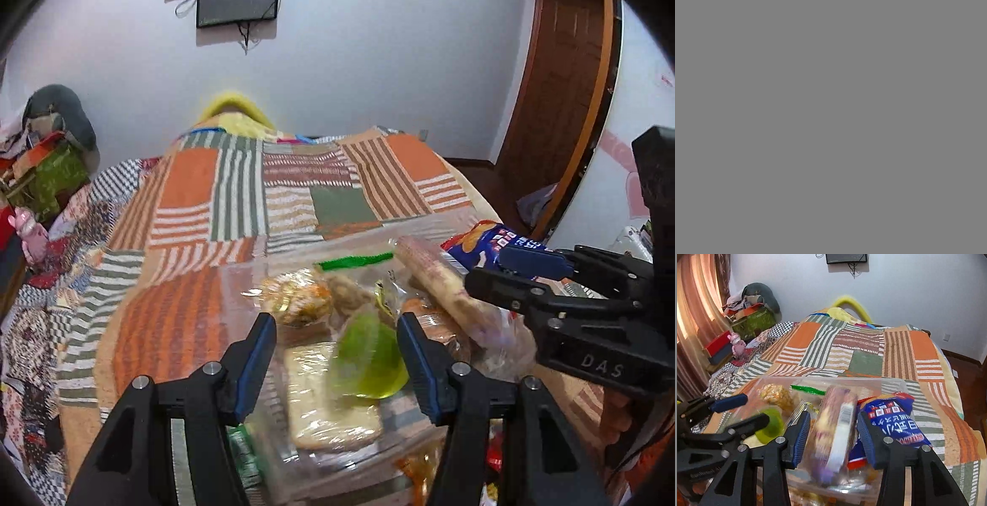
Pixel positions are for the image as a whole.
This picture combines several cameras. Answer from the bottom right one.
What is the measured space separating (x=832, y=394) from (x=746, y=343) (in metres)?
1.54

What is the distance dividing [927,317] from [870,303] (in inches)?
26.37

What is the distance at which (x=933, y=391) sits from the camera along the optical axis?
30.3 cm

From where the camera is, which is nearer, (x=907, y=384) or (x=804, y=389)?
(x=804, y=389)

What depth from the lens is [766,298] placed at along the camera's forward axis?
4.048 ft

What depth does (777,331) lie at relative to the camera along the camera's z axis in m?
0.91

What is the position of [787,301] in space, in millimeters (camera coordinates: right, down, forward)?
(-547, -975, 1357)

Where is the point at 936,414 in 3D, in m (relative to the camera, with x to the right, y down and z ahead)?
(0.203, 0.065, 0.188)

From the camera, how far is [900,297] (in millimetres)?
1022

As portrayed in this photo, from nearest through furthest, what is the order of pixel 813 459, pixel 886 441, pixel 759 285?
1. pixel 886 441
2. pixel 813 459
3. pixel 759 285

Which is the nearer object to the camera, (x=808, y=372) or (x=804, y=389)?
(x=804, y=389)

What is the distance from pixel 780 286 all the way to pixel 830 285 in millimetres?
625

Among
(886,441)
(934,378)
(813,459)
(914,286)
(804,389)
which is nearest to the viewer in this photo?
(886,441)

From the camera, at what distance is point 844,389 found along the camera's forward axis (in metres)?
0.18

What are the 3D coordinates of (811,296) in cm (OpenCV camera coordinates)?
(-24.0, -95.4, 127.0)

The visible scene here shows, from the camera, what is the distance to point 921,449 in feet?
0.20

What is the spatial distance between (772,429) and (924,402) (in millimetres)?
297

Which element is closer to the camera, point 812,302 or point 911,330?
point 911,330

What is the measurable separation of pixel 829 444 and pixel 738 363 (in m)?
0.95

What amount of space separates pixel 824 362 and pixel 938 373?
398 millimetres

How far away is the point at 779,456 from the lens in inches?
2.47

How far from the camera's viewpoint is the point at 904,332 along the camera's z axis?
19.54 inches

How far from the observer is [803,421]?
0.10 m
